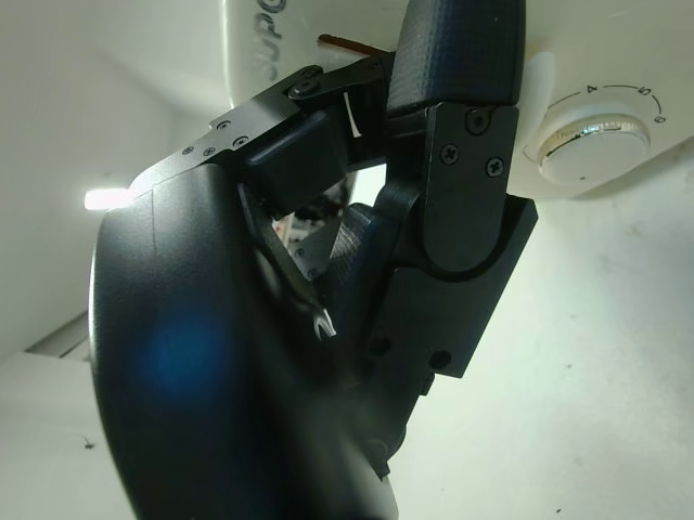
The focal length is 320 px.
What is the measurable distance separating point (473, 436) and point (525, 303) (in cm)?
8.4

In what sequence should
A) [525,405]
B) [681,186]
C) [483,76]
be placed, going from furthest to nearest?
[525,405] > [681,186] > [483,76]

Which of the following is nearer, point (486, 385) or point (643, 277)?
point (643, 277)

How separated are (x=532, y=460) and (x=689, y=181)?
132mm

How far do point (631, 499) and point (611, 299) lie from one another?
7.0cm

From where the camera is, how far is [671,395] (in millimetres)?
101

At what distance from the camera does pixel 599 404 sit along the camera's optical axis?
4.88 inches

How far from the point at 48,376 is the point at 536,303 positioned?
3580mm

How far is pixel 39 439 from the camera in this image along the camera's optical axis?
2.140 metres

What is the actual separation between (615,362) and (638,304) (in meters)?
0.023

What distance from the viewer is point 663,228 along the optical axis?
0.371ft

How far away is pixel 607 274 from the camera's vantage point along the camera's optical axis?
0.130 meters

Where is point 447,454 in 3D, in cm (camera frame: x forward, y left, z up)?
(20.6, -7.0, -13.0)

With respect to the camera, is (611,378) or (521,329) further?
(521,329)

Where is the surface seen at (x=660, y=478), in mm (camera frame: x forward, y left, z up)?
(99, -105, -74)

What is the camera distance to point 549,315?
15.3 centimetres

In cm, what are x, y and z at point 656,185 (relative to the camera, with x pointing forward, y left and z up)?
(11.8, -11.8, 2.4)

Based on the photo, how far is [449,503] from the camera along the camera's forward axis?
7.65 inches

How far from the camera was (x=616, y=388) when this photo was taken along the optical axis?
0.390 feet

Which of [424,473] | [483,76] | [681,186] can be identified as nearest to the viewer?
[483,76]

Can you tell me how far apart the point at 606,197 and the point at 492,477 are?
0.149 metres

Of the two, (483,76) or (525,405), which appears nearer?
(483,76)

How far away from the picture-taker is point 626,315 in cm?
12.0
